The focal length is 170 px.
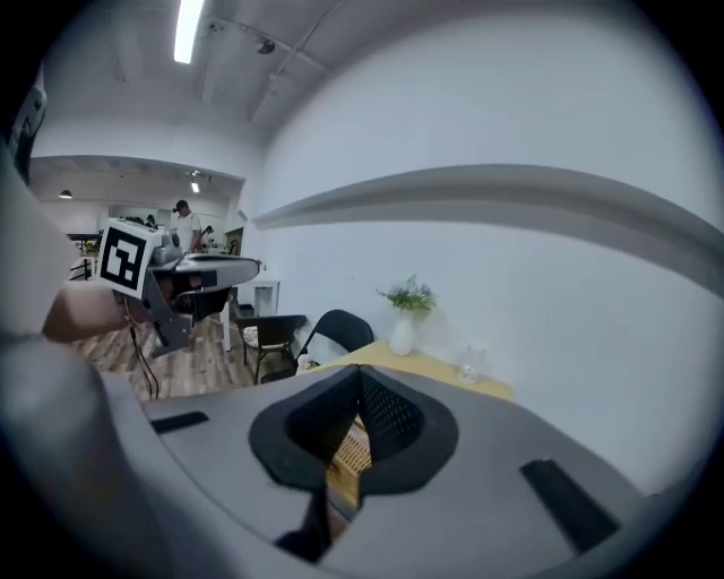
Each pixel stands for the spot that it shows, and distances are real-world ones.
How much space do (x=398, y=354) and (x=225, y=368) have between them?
1518 mm

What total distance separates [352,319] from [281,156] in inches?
81.31

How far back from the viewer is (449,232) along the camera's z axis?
651 mm

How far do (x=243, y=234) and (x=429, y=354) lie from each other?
3.200 meters

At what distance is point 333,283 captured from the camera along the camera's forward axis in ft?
3.730

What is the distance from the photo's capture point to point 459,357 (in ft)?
1.991

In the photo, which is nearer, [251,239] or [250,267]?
[250,267]

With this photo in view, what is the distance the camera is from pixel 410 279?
2.079ft

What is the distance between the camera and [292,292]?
1.531 metres

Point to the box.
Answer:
(350, 451)

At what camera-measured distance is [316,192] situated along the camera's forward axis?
1.037m

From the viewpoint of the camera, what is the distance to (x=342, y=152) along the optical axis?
87.6cm

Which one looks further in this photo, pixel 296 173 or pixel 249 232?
pixel 249 232

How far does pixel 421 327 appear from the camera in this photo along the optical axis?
727mm

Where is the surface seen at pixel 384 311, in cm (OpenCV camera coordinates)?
(11.6, 14.2, 86.1)

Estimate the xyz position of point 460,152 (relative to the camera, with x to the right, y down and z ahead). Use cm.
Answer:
(34.5, -45.7, 45.4)

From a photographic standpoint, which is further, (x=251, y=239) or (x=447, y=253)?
(x=251, y=239)

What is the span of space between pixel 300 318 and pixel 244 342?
0.490 meters
